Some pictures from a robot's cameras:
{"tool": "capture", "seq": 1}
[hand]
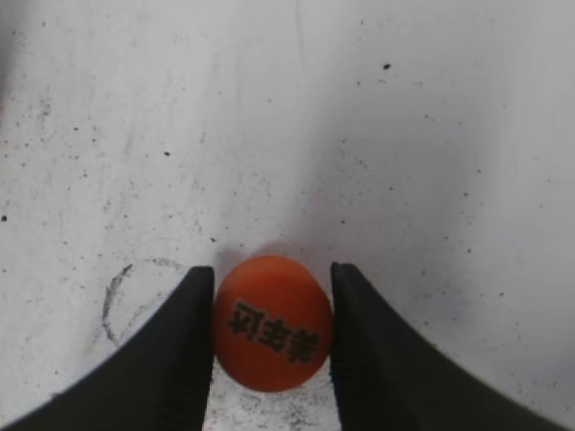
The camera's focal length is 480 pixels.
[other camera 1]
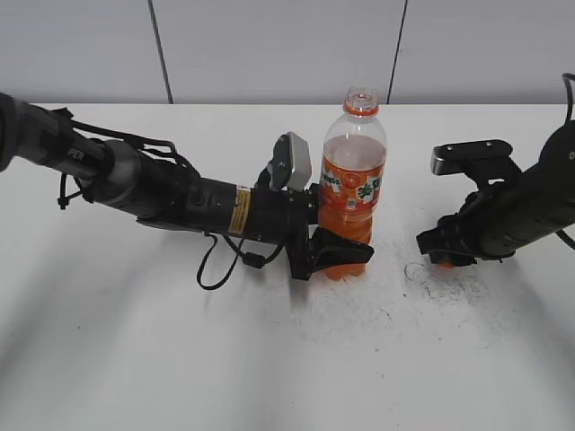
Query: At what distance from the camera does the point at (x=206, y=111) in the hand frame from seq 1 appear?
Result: 13.5 cm
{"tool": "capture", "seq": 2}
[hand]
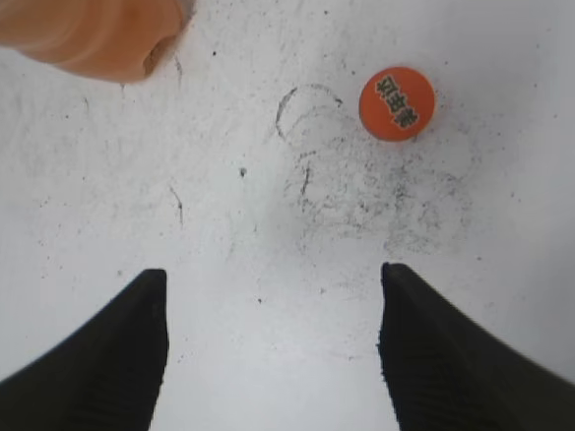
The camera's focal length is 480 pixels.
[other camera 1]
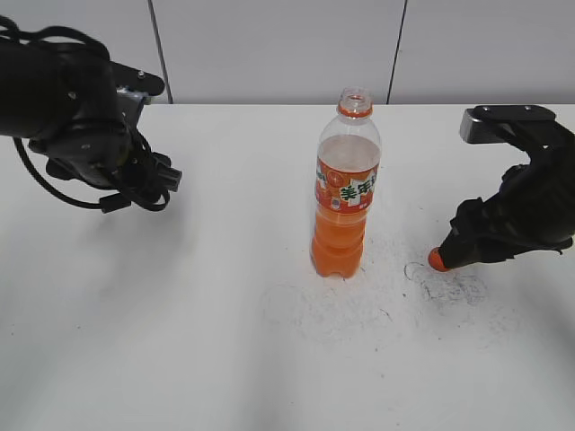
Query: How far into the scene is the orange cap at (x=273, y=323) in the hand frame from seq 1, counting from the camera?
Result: 10.8 cm
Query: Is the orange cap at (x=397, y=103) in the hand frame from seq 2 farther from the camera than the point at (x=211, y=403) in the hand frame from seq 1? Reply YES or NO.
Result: YES
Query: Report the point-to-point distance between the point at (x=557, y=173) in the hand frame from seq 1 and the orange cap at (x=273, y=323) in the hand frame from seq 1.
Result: 8.4 cm
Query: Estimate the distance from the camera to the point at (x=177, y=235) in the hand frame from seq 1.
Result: 13.6 cm
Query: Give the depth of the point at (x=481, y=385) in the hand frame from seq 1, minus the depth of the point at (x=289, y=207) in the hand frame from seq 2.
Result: -13.9 cm
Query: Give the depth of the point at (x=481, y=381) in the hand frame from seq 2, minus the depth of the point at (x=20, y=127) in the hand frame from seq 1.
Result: -6.6 cm
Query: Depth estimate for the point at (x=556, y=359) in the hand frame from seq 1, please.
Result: 13.0 cm
